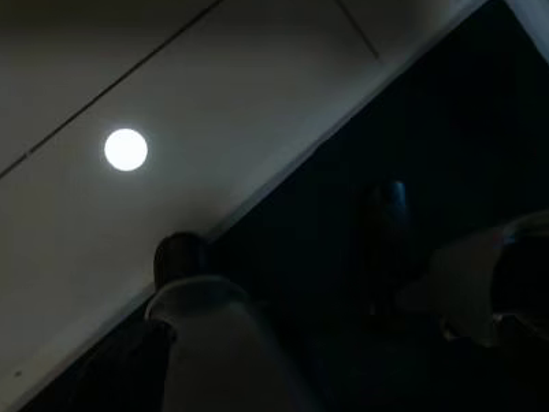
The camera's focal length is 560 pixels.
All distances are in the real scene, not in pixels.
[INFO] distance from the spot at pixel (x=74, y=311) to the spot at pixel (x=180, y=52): 29.4 centimetres
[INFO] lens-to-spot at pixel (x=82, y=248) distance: 58.2 centimetres
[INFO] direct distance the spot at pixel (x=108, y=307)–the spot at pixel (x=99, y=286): 2.5 centimetres
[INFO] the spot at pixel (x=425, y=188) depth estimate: 65.3 centimetres
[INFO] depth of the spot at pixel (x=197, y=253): 55.6 centimetres
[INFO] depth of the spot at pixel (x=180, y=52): 59.4 centimetres
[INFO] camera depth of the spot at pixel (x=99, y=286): 58.7 centimetres
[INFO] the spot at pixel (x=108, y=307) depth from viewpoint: 59.0 centimetres
